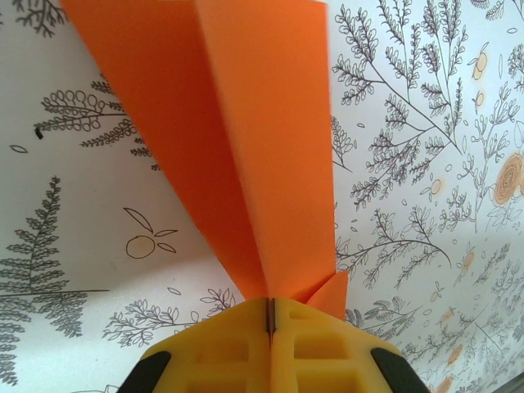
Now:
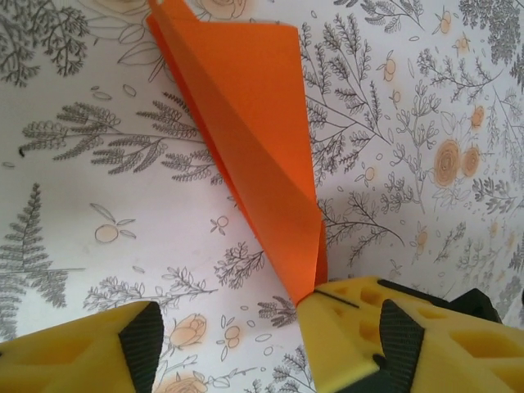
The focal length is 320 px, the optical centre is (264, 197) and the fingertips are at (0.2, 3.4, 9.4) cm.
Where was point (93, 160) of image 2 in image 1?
[134, 151]
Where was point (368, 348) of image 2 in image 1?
out of view
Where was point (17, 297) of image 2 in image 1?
[19, 326]
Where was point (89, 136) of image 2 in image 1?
[132, 117]
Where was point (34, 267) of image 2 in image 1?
[44, 288]
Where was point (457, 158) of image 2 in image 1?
[518, 174]
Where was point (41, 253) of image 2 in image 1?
[54, 270]
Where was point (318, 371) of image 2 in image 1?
out of view
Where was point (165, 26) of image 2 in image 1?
out of view
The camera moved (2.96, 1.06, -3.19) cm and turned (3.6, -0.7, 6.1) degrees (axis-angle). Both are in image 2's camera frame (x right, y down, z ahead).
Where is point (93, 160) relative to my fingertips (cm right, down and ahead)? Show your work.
In image 1: (134, 151)
Lens distortion: small
With the camera's turn undone = (134, 151) rotated by (-3.6, 0.7, -6.1) degrees = (136, 185)
Disparity in x = 136 - 93 = 43 px
Pixels from centre = 136 - 264 = -128 px
Depth = (focal length * move right - pixels from centre * move ahead) / disparity = (320 * 2.96 - (-128) * (-3.19)) / 43 = (947.2 - 408.32) / 43 = 538.88 / 43 = 12.5 cm
Right of the camera = (x - centre x) * depth / focal length = (93 - 264) * 12.5 / 320 = -6.7 cm
Down from the camera = (y - centre y) * depth / focal length = (160 - 197) * 12.5 / 320 = -1.4 cm
From the fingertips = (right, down, depth) - fingertips = (-6.7, -1.4, 12.5) - (0.2, 3.4, 9.4) = (-6.9, -4.8, 3.1) cm
Would the fingertips close on that exact spot? no
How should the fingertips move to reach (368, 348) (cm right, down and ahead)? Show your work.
In image 1: out of view, so can't triangulate
Estimated depth ~ 12.2 cm
Right of the camera = (x - centre x) * depth / focal length = (368 - 264) * 12.2 / 320 = 4.0 cm
Down from the camera = (y - centre y) * depth / focal length = (348 - 197) * 12.2 / 320 = 5.8 cm
From the fingertips = (right, down, depth) - fingertips = (4.0, 5.8, 12.2) - (0.2, 3.4, 9.4) = (3.8, 2.4, 2.8) cm
Would the fingertips close on that exact spot? no
